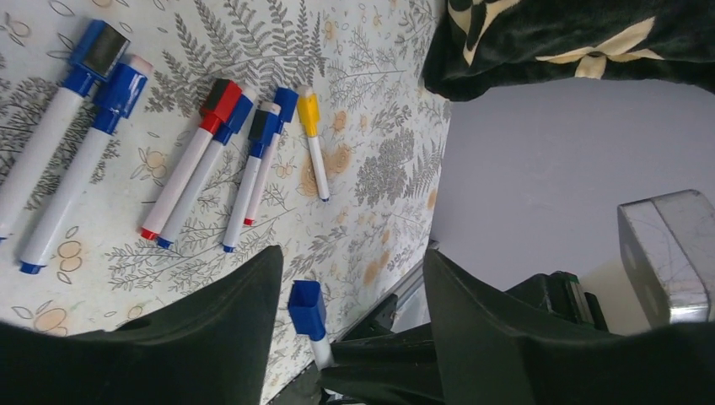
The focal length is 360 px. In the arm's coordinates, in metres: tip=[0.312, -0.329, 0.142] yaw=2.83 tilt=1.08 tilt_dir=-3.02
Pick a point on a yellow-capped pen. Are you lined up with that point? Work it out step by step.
Yellow-capped pen: pixel (309, 113)
Going straight down, the gripper lands at: (157, 183)
Offset right in the image ≈ 0.124 m
Offset up in the image ≈ 0.015 m
Image right, in the arm's axes = (cos(yaw), sin(yaw)) = (cos(2.83), sin(2.83)) = (-0.952, 0.307)
Image up, in the arm's axes = (-sin(yaw), cos(yaw)) = (-0.307, -0.952)
Move = offset right × image right + offset up × image up = 0.124 × (-0.952, 0.307) + 0.015 × (-0.307, -0.952) = (-0.123, 0.024) m
Target = tip + move = (0.312, -0.329) + (-0.123, 0.024) = (0.189, -0.305) m
Length of the move = √((-0.123)² + 0.024²) = 0.125 m
Lined up (within 0.02 m)? 0.125 ≥ 0.02, so no
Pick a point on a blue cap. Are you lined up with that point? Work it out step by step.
Blue cap: pixel (306, 304)
Going straight down, the gripper lands at: (157, 183)
Offset right in the image ≈ -0.020 m (measured in the arm's xy plane; from this camera angle, the point appears right of the landing spot)
Offset up in the image ≈ -0.017 m
Image right, in the arm's axes = (cos(yaw), sin(yaw)) = (cos(2.83), sin(2.83)) = (-0.952, 0.307)
Image up, in the arm's axes = (-sin(yaw), cos(yaw)) = (-0.307, -0.952)
Move = offset right × image right + offset up × image up = -0.020 × (-0.952, 0.307) + (-0.017) × (-0.307, -0.952) = (0.024, 0.010) m
Target = tip + move = (0.312, -0.329) + (0.024, 0.010) = (0.336, -0.319) m
Length of the move = √(0.024² + 0.010²) = 0.026 m
Lined up (within 0.02 m)? 0.026 ≥ 0.02, so no
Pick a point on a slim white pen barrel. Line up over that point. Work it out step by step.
Slim white pen barrel: pixel (30, 164)
Going straight down, the gripper lands at: (157, 183)
Offset right in the image ≈ -0.052 m
Offset up in the image ≈ 0.032 m
Image right, in the arm's axes = (cos(yaw), sin(yaw)) = (cos(2.83), sin(2.83)) = (-0.952, 0.307)
Image up, in the arm's axes = (-sin(yaw), cos(yaw)) = (-0.307, -0.952)
Move = offset right × image right + offset up × image up = -0.052 × (-0.952, 0.307) + 0.032 × (-0.307, -0.952) = (0.040, -0.046) m
Target = tip + move = (0.312, -0.329) + (0.040, -0.046) = (0.352, -0.375) m
Length of the move = √(0.040² + (-0.046)²) = 0.061 m
Already lined up (within 0.02 m)? 0.061 ≥ 0.02, so no
